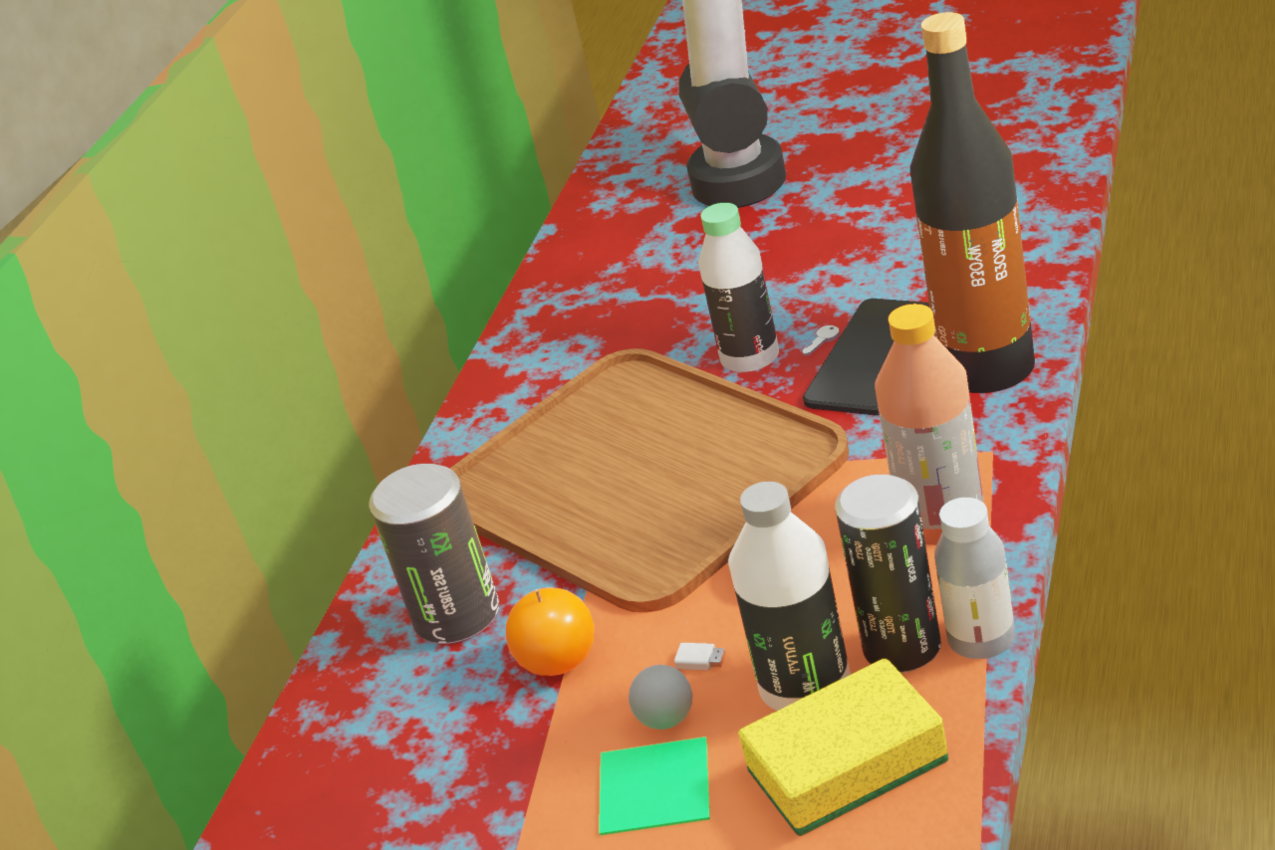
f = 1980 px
Ranking the key at (x=822, y=337) and the ball at (x=660, y=697) by depth, the farther comes out as the key.
Ranking the surface at (x=328, y=195) and the tile at (x=653, y=786) by depth, the farther comes out as the surface at (x=328, y=195).
Ranking the surface at (x=890, y=598) and the surface at (x=1137, y=74) by depth, the farther comes out as the surface at (x=1137, y=74).
Ranking the bottle at (x=926, y=417) and the surface at (x=278, y=625) by depth, the farther comes out as the surface at (x=278, y=625).
Ranking the surface at (x=909, y=545) and the surface at (x=231, y=487) by depth, the farther comes out as the surface at (x=231, y=487).
From the viewpoint of this photo, the surface at (x=376, y=746) is 1.37 metres away.
The actual distance between the surface at (x=1137, y=74) and the ball at (x=660, y=697) is close to 2.47 metres.
